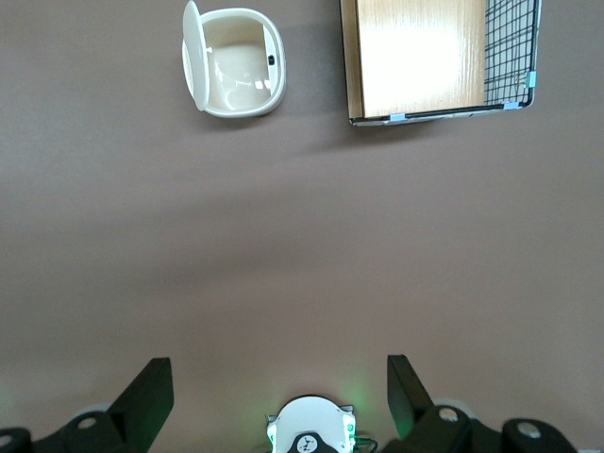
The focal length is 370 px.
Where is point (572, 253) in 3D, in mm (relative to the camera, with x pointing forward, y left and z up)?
(687, -508, -50)

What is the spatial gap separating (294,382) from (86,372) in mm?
427

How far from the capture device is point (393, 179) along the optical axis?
0.647m

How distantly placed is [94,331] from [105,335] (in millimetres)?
21

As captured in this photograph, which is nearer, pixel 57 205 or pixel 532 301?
pixel 57 205

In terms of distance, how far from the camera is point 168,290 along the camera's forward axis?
2.275ft

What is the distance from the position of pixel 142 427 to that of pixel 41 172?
685mm

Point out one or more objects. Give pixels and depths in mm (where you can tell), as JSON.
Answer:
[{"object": "trash can", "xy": [235, 64], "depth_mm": 590}, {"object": "wooden-topped wire basket", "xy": [429, 56]}]

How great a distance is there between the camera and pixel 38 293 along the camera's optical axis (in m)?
0.691

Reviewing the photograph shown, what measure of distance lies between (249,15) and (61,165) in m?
0.428

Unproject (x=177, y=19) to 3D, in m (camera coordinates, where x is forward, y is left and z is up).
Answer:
(0.577, 0.206, 0.333)

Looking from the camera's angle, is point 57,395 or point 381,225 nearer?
point 381,225

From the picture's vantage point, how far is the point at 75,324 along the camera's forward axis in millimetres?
708

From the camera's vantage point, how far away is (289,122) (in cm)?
61.9

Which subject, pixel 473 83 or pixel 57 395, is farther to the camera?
pixel 57 395

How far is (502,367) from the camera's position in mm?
748

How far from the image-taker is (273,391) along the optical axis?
75.3cm

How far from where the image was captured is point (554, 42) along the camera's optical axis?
0.593 meters
